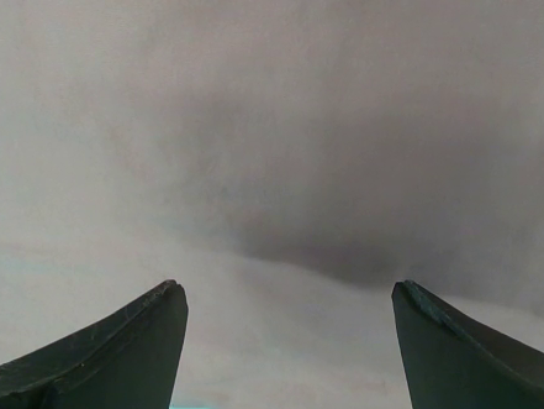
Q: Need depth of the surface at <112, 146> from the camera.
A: approx. 6.4 inches
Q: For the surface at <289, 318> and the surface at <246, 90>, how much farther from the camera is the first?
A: approx. 1.4 inches
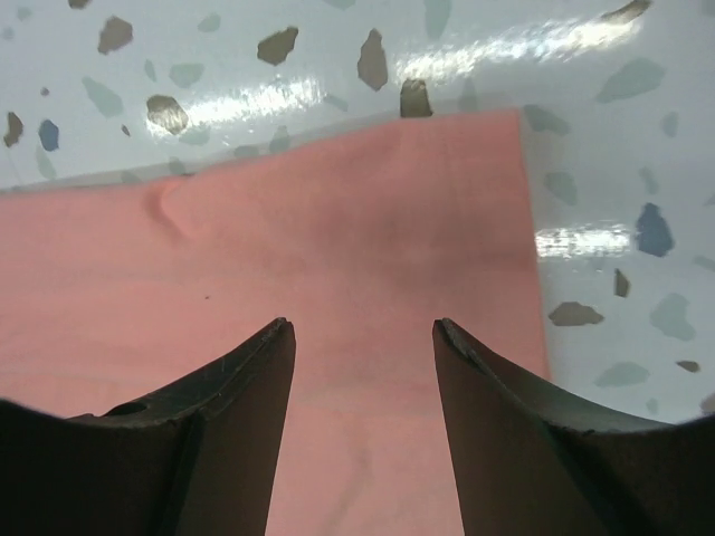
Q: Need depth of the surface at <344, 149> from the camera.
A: approx. 7.2 inches
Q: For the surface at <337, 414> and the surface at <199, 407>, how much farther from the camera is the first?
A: approx. 6.4 inches
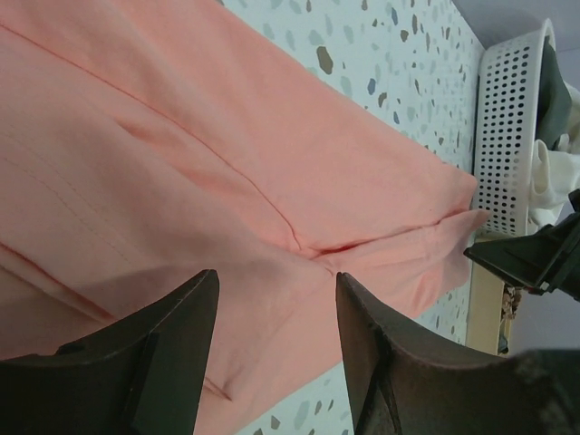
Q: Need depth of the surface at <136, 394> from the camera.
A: approx. 2.8 inches
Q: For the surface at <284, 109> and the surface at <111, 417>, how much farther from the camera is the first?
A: approx. 6.2 inches
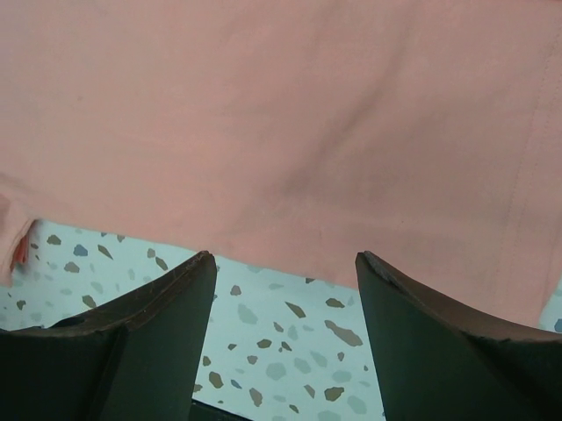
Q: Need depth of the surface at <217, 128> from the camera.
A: approx. 9.2 inches
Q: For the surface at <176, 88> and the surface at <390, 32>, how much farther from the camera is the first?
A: approx. 2.0 inches
